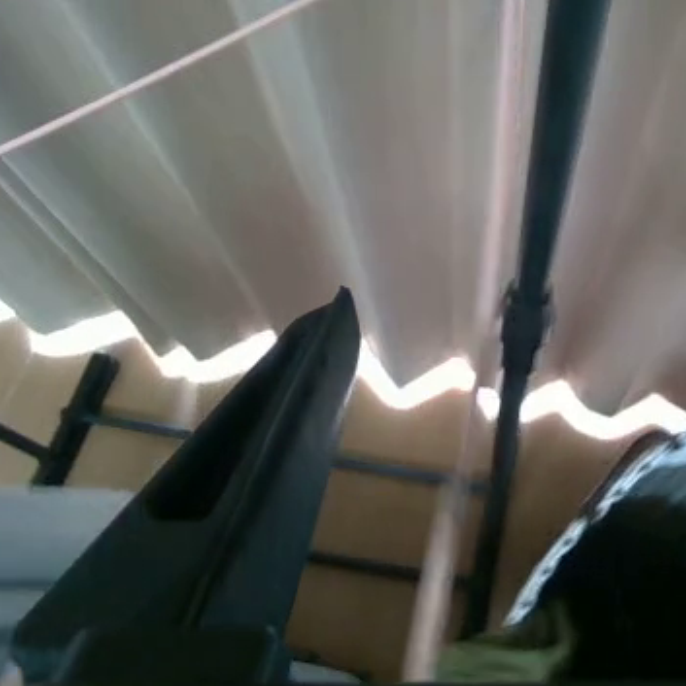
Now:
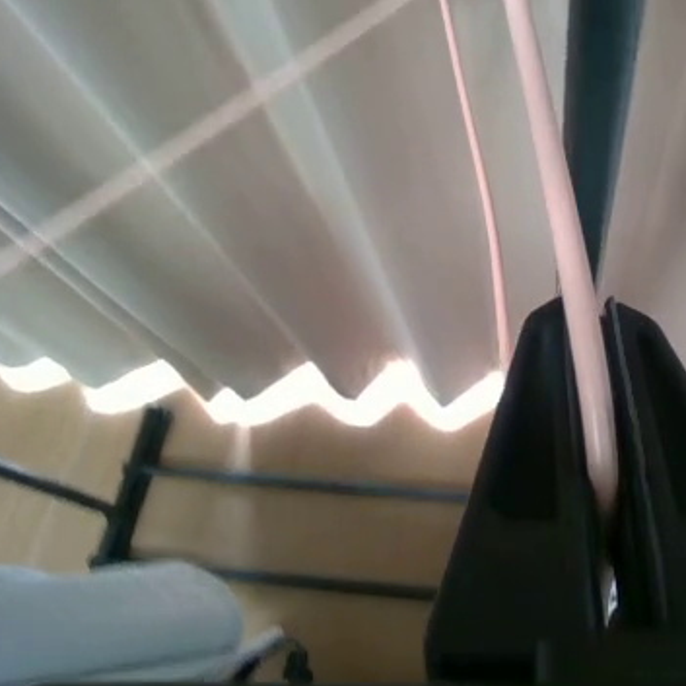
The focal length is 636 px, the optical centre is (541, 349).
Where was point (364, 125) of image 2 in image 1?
[352, 88]
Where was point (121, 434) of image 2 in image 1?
[63, 378]
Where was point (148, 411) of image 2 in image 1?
[94, 356]
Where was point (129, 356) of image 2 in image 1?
[84, 303]
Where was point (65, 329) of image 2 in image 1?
[17, 265]
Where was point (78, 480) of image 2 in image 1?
[12, 421]
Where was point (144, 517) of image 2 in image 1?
[79, 465]
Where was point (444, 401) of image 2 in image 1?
[399, 380]
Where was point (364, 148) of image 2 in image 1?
[349, 112]
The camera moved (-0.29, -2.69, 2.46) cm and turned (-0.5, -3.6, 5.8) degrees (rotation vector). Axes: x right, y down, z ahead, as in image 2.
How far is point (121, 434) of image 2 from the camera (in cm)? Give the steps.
Match in image 1: (63, 378)
Lens distortion: too large to triangulate
Depth ≈ 115.7 cm
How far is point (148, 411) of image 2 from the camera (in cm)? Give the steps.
Match in image 1: (94, 356)
Lens distortion: too large to triangulate
Depth ≈ 116.9 cm
